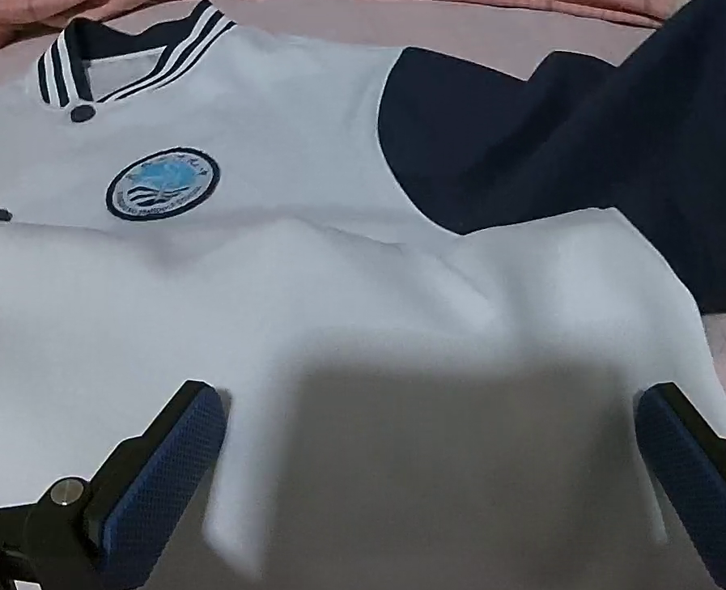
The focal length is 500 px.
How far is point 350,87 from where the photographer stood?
0.938 feet

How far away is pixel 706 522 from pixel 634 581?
34 millimetres

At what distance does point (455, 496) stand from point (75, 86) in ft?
1.26

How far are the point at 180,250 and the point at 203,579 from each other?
101 millimetres

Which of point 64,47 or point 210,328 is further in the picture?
point 64,47

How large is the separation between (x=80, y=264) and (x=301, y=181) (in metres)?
0.11

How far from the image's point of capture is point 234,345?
0.13m

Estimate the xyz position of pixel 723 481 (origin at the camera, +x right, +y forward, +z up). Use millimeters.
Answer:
(59, 64, -34)

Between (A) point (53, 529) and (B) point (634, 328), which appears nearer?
(A) point (53, 529)

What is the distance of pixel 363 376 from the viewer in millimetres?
126

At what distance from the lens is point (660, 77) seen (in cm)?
19.1

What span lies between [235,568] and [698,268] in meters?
0.18

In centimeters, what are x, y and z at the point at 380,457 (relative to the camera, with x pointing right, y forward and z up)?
(0.3, 11.5, -3.9)

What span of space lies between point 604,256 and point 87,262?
0.16m

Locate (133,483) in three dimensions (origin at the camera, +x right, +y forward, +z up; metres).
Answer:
(-0.041, 0.077, -0.034)

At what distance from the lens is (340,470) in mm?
114

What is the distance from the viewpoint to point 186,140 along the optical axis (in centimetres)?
25.3

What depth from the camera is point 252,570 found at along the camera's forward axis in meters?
0.10

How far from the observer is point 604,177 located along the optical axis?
0.18 m

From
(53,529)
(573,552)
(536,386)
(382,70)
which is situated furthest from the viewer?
(382,70)

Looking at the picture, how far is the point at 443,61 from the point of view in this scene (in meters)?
0.30

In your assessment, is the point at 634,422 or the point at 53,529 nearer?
the point at 53,529

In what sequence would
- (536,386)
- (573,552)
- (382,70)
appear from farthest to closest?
(382,70) > (536,386) > (573,552)
